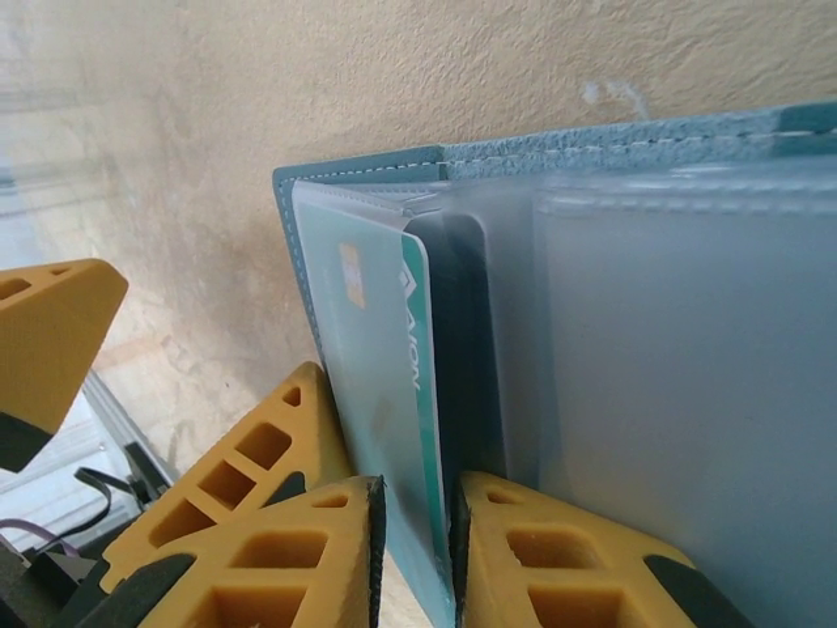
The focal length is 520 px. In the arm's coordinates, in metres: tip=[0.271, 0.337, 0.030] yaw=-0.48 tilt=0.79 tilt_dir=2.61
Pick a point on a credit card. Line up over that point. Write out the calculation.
Credit card: at (386, 380)
Going straight down, the gripper lands at: (419, 496)
Offset right in the image ≈ -0.008 m
Offset up in the image ≈ 0.022 m
Image right, in the arm's axes = (cos(yaw), sin(yaw)) = (cos(-0.48), sin(-0.48)) = (0.887, -0.462)
Image up, in the arm's axes = (-sin(yaw), cos(yaw)) = (0.462, 0.887)
Move = offset right × image right + offset up × image up = -0.008 × (0.887, -0.462) + 0.022 × (0.462, 0.887) = (0.003, 0.023) m
Target = tip + move = (0.271, 0.337) + (0.003, 0.023) = (0.274, 0.360) m
Distance to move = √(0.003² + 0.023²) = 0.023 m
Lined up to begin with (within 0.02 m)? 0.023 ≥ 0.02, so no
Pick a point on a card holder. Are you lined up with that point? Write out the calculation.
Card holder: at (628, 144)
Going straight down, the gripper lands at: (419, 496)
Offset right in the image ≈ 0.022 m
Offset up in the image ≈ 0.062 m
Image right, in the arm's axes = (cos(yaw), sin(yaw)) = (cos(-0.48), sin(-0.48)) = (0.887, -0.462)
Image up, in the arm's axes = (-sin(yaw), cos(yaw)) = (0.462, 0.887)
Move = offset right × image right + offset up × image up = 0.022 × (0.887, -0.462) + 0.062 × (0.462, 0.887) = (0.048, 0.045) m
Target = tip + move = (0.271, 0.337) + (0.048, 0.045) = (0.319, 0.382) m
Distance to move = √(0.048² + 0.045²) = 0.066 m
Lined up (within 0.02 m)? 0.066 ≥ 0.02, so no
